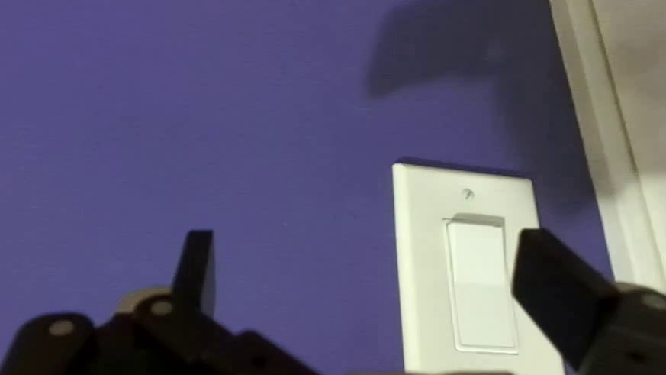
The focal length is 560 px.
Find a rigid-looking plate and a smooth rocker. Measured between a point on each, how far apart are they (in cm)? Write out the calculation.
Rigid-looking plate: pixel (423, 291), depth: about 26.7 cm
Smooth rocker: pixel (481, 282), depth: about 27.5 cm
Difference in the image plane: about 3.0 cm
Depth difference = 27.5 - 26.7 = 0.8 cm
Straight-line distance = sqrt(difference in the image plane^2 + depth difference^2) = sqrt(3.0^2 + 0.8^2) = 3.1 cm
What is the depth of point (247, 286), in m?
0.259
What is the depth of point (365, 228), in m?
0.279
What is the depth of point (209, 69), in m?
0.294
